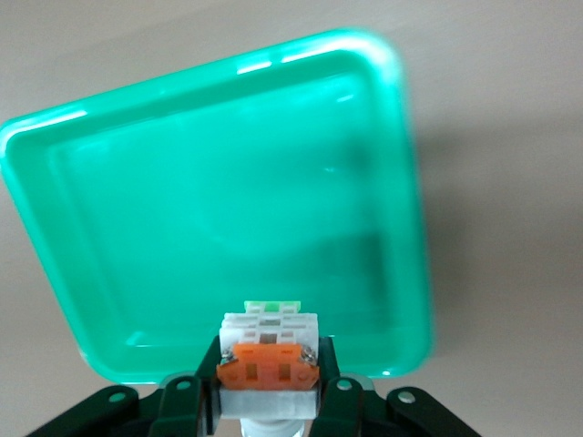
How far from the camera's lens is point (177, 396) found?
0.109m

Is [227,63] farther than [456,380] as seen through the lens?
No

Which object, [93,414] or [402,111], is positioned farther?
[402,111]

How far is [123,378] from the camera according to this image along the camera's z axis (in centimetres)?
34.7

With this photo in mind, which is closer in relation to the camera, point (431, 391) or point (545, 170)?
point (545, 170)

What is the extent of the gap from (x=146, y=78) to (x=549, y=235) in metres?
0.329

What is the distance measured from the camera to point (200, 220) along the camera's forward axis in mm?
308

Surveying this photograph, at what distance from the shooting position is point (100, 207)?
32.4 cm

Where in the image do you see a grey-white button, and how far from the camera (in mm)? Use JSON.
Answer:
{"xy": [269, 355], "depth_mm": 122}

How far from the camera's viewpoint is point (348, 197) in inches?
10.84

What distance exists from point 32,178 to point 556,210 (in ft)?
1.389

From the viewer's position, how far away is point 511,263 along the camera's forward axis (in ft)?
0.878

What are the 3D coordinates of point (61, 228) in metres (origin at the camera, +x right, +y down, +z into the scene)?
(-0.218, 0.005, 0.327)

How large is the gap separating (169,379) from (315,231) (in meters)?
0.182

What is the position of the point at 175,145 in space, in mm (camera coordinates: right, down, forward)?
(-98, -64, 290)

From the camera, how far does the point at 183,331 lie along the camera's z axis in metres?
0.351

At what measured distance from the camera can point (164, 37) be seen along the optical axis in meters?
0.264

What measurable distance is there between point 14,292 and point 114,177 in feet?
0.656
